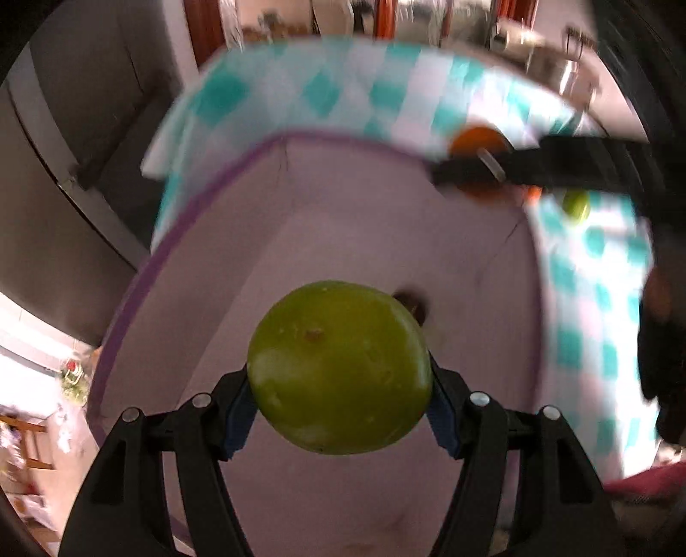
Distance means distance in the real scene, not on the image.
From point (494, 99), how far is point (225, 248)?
1.560 feet

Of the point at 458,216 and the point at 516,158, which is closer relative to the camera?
the point at 516,158

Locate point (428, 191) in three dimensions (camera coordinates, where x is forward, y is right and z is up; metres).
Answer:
(0.223, 0.079, 0.086)

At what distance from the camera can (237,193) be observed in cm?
21.9

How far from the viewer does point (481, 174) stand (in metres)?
0.087

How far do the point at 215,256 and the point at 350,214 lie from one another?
0.493 feet

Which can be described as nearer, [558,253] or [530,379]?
[530,379]

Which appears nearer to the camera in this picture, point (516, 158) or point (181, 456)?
point (181, 456)

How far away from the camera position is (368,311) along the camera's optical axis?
3.18 inches

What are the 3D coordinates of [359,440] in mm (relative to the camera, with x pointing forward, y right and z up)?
(71, 5, -48)

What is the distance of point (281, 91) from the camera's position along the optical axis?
22.6 cm

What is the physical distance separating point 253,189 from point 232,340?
0.150 metres

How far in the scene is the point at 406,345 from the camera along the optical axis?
0.258 feet

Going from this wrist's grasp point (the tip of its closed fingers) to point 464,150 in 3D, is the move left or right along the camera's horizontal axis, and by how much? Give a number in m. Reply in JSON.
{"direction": "right", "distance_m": 0.053}

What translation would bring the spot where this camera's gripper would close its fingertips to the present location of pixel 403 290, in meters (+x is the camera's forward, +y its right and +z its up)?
(0.136, 0.062, 0.029)

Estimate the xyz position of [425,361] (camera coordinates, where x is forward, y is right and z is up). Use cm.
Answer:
(8.2, 2.7, -2.5)

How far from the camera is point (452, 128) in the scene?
355 mm

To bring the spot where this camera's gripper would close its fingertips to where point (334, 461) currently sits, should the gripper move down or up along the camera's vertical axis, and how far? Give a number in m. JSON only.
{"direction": "down", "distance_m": 0.118}

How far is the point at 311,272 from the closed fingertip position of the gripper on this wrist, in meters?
0.155

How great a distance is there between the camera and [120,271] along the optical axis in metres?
0.513

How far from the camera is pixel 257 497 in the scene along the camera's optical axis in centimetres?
16.9

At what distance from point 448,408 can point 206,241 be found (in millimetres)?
220

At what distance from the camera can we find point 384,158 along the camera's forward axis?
0.214 m

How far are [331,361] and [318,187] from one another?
236 mm

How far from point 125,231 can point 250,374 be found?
2.129ft

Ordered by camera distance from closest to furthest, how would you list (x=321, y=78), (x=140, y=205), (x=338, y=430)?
1. (x=338, y=430)
2. (x=321, y=78)
3. (x=140, y=205)

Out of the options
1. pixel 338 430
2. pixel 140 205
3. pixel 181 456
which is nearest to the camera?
pixel 181 456
